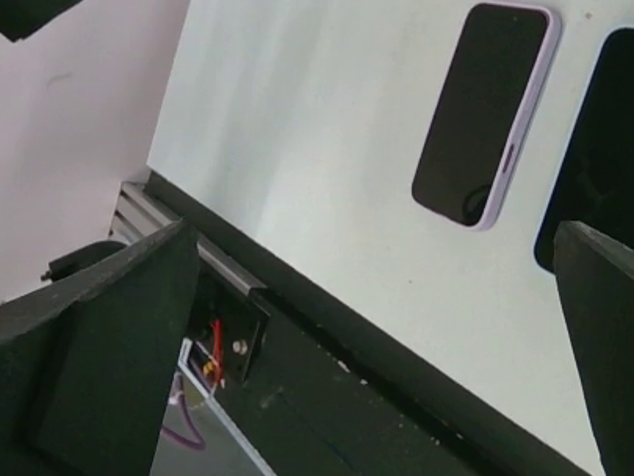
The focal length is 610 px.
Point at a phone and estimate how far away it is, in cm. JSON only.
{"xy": [507, 41], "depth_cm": 39.8}
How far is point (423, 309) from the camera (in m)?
0.426
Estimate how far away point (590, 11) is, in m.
0.367
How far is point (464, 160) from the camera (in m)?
0.409
